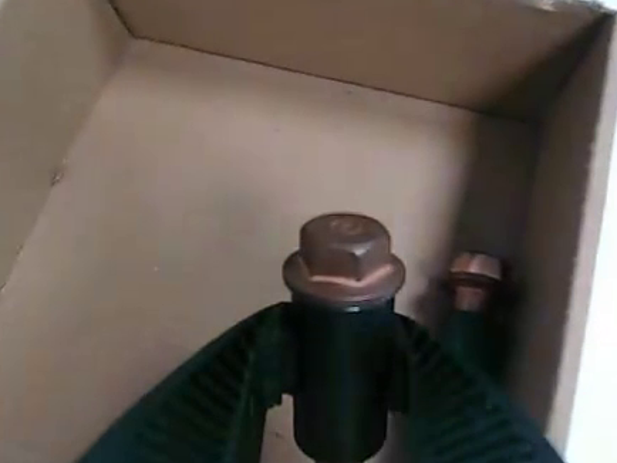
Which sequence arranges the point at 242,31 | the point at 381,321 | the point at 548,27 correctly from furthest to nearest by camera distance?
1. the point at 242,31
2. the point at 548,27
3. the point at 381,321

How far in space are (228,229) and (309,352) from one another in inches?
3.43

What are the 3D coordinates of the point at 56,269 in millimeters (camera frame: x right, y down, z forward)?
(-76, 12, 203)

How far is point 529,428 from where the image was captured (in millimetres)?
94

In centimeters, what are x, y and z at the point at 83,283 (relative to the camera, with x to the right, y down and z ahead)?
(-6.8, 1.6, 20.0)

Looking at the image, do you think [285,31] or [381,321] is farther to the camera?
[285,31]

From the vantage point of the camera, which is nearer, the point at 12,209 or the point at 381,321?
the point at 381,321

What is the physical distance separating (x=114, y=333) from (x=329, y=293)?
0.10 m

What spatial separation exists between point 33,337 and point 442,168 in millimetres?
133

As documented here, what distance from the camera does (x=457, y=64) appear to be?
0.627 feet

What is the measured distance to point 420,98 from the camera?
0.696ft

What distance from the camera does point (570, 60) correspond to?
0.17m

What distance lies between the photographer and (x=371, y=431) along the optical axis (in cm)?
13.0

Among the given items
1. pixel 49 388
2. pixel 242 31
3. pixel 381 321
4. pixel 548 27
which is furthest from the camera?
pixel 242 31

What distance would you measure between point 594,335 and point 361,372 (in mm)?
92

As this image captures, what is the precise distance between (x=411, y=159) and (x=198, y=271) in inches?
2.97

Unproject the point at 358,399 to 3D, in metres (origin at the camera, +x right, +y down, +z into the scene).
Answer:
(0.010, 0.033, 0.125)

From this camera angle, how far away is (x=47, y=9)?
7.66 inches

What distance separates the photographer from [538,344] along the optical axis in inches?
5.57

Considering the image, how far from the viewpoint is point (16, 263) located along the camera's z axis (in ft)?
0.67

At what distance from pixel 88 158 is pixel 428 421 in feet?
0.53

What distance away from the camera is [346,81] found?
0.711 feet

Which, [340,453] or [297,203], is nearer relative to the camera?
[340,453]
